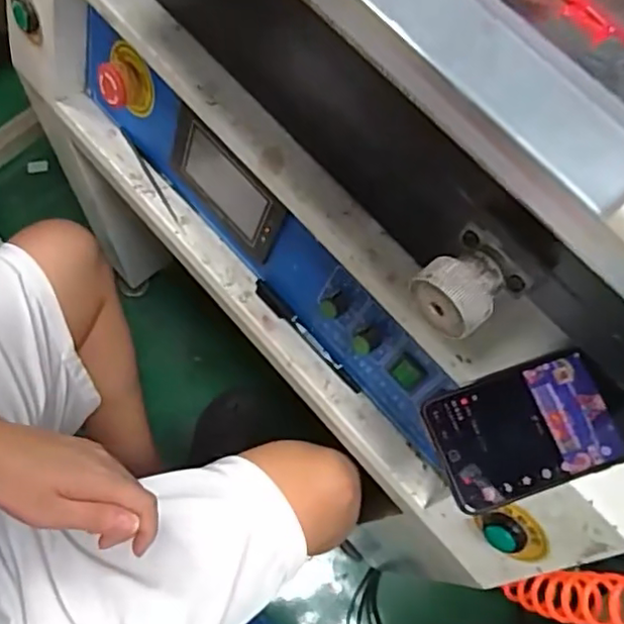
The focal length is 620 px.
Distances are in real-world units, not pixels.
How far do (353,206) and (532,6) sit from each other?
0.213m

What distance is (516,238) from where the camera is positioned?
0.295 meters

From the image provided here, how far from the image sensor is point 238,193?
2.529 ft

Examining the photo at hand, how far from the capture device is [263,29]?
21.58 inches

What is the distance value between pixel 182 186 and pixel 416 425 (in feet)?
1.042

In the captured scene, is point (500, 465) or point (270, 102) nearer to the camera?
point (500, 465)

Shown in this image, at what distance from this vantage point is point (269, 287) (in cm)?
58.9

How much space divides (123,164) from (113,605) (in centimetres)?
41.5

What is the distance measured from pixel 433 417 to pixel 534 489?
0.075m

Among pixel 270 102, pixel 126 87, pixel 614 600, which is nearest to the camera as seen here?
pixel 270 102

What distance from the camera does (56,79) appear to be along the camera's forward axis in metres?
0.646

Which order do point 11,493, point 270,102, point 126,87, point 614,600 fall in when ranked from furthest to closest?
point 614,600
point 126,87
point 270,102
point 11,493

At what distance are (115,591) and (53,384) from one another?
0.248 meters

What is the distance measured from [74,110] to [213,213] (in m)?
0.196

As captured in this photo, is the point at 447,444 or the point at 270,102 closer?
the point at 447,444

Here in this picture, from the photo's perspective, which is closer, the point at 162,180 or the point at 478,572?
the point at 478,572

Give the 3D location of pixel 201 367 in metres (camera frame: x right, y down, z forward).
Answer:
(-0.204, 0.102, 1.120)

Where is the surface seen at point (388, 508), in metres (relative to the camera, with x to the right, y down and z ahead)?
(0.073, 0.193, 0.604)

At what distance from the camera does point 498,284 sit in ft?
0.950

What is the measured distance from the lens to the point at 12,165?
116.6 cm

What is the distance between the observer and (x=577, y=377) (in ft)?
1.389

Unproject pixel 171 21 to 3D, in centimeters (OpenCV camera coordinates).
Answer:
(-11.3, -22.5, 50.9)

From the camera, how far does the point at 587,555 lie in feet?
1.413
